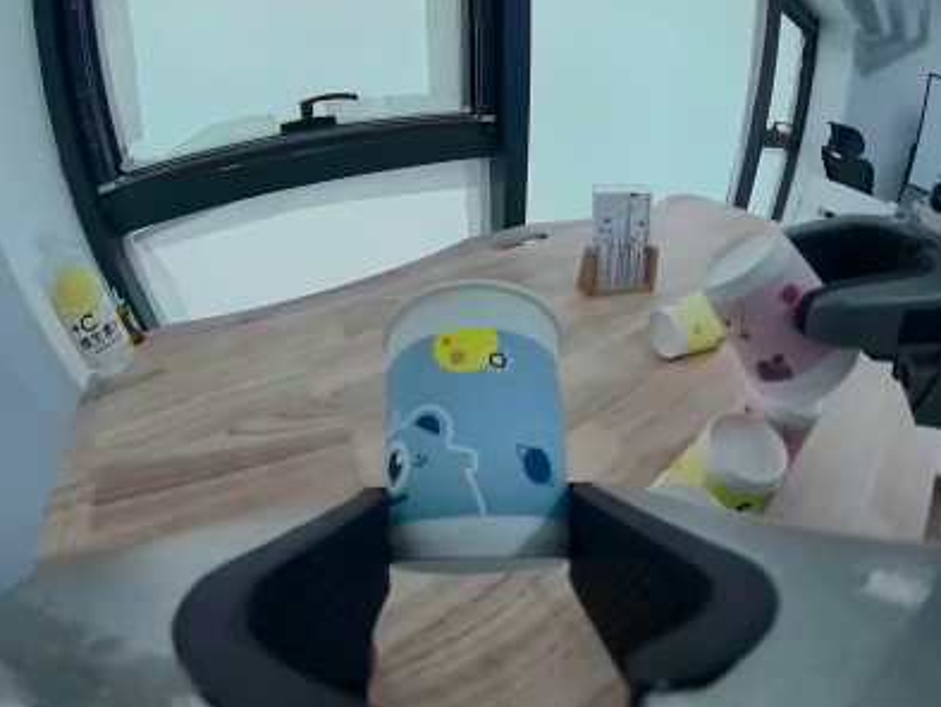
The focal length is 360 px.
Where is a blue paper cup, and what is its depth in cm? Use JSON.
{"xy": [476, 476], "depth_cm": 8.5}
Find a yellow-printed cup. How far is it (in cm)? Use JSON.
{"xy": [684, 328], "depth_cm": 32.8}
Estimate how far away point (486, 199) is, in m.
0.956
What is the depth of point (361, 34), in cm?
65.4
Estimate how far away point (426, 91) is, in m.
0.784
